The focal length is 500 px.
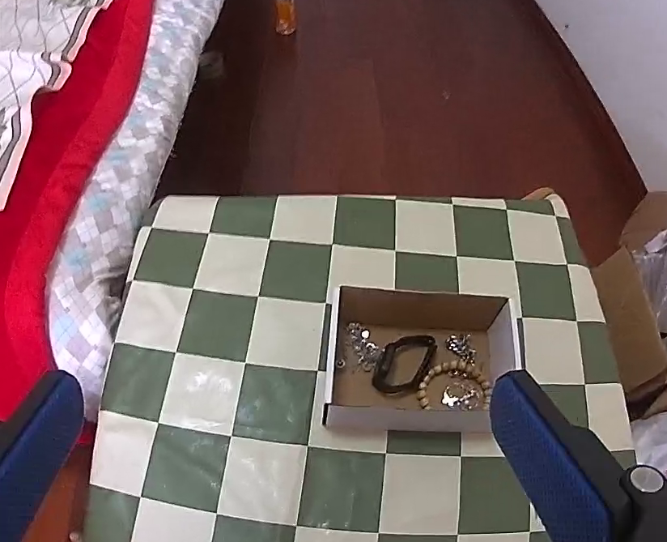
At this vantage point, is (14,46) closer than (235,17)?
Yes

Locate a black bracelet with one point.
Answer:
(405, 364)

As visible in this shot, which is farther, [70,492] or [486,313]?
[70,492]

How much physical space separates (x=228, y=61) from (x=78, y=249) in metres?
1.146

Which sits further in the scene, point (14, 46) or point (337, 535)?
point (14, 46)

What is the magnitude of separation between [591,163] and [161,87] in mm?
1179

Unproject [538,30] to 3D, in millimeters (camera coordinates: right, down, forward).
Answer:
(840, -926, 1691)

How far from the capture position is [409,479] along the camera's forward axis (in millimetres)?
430

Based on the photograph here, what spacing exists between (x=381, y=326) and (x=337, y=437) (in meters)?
0.124

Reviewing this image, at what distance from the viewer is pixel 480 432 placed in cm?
45.5

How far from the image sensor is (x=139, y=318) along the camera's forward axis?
0.503 m

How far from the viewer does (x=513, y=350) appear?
0.432 m

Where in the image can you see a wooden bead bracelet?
(450, 377)

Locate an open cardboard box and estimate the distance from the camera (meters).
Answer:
(330, 367), 0.416 meters

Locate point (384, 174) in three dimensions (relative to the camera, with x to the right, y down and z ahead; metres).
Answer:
(0.128, -0.237, 1.217)

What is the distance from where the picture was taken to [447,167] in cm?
124.6

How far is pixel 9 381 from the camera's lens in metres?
0.512

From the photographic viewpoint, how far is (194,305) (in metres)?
0.516

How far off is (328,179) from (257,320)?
29.30 inches

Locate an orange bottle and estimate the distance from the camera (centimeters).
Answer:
[286,4], 148.0 centimeters

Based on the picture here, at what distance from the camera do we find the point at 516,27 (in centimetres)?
169.6
